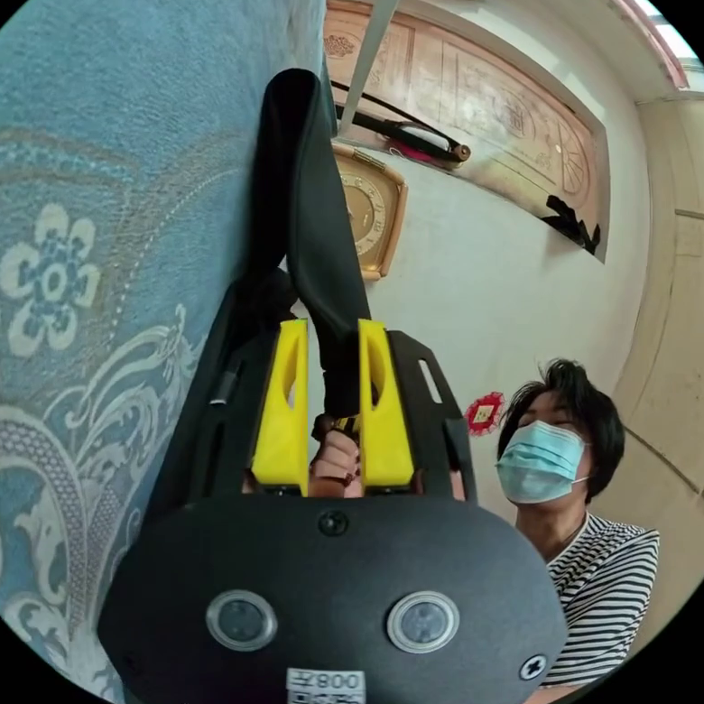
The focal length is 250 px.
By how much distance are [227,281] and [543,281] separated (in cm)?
148.5

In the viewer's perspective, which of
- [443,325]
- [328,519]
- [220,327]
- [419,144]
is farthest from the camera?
[443,325]

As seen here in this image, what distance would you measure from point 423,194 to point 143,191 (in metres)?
1.058

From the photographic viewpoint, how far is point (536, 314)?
1.175 m

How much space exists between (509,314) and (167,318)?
4.497 ft

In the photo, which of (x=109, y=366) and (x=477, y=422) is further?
(x=477, y=422)

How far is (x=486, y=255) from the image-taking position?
1015mm

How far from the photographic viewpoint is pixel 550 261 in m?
1.085

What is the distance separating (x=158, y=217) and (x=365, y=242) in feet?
2.789

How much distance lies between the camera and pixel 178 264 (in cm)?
12.5

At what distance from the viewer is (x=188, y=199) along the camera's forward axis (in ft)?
0.363

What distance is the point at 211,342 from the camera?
21.2cm

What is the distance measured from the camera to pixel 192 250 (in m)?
0.140

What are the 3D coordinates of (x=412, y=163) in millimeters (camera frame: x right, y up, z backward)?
(255, 740, -830)

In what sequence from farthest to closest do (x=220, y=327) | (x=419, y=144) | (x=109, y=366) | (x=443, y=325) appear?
(x=443, y=325) → (x=419, y=144) → (x=220, y=327) → (x=109, y=366)

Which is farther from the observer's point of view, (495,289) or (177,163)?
(495,289)

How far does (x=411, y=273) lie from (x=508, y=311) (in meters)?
0.577

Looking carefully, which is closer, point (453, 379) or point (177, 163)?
point (177, 163)

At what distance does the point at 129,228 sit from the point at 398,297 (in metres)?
1.002

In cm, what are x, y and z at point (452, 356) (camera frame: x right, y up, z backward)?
(47.9, -2.8, -116.6)

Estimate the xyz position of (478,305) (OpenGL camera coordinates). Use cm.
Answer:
(59.2, 20.6, -109.5)

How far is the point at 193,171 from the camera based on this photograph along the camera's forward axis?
10.3cm

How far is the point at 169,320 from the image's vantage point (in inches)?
5.16
